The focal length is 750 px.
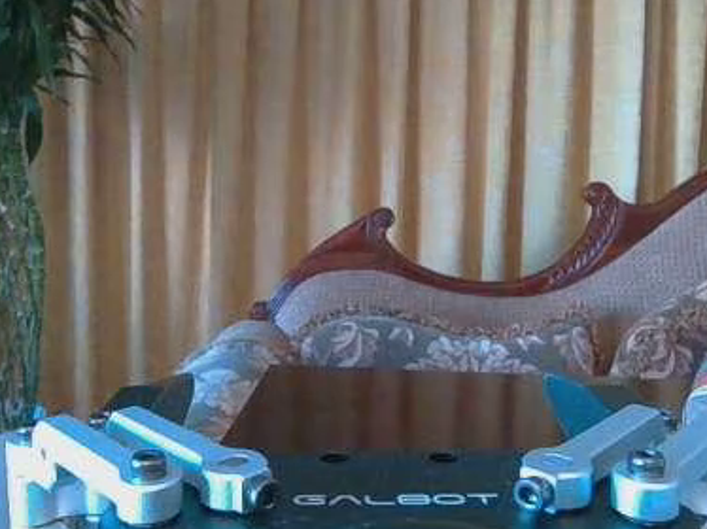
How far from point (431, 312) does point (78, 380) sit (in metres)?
1.393

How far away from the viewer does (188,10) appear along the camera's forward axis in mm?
2426

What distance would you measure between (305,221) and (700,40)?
141.3 cm

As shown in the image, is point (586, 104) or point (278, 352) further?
point (586, 104)

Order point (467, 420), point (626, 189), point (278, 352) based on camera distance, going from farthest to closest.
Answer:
point (626, 189) > point (278, 352) > point (467, 420)

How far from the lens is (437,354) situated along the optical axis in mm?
1709

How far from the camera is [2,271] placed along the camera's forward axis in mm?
1845

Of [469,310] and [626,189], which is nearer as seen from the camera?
[469,310]

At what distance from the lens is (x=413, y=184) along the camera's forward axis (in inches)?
97.54

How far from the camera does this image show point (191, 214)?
99.83 inches

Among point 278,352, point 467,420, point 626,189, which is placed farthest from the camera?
point 626,189

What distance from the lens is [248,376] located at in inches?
59.23

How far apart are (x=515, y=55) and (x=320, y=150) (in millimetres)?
706

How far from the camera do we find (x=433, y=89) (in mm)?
2419

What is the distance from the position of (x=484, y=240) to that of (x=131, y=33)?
137.7 centimetres

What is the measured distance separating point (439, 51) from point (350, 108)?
13.51 inches

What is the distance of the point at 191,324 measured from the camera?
2595 millimetres

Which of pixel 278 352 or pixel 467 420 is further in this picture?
pixel 278 352

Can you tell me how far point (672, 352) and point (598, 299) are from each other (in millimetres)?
282

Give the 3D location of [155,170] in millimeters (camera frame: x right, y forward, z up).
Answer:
(-673, 2506, 321)

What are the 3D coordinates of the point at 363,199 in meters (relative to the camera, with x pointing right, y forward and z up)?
(0.034, 2.464, 0.220)

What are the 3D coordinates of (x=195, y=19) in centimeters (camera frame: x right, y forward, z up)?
(-52.8, 242.9, 82.1)

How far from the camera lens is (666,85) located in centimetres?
240.7
